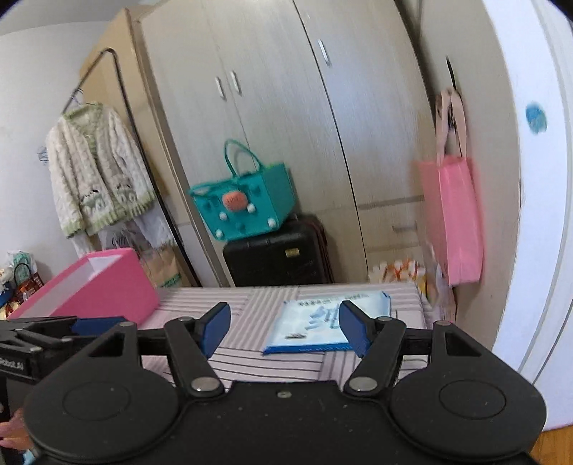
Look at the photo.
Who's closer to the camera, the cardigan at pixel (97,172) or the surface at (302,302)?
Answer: The surface at (302,302)
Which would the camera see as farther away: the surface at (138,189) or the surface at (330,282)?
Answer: The surface at (138,189)
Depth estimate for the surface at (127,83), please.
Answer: 110.3 centimetres
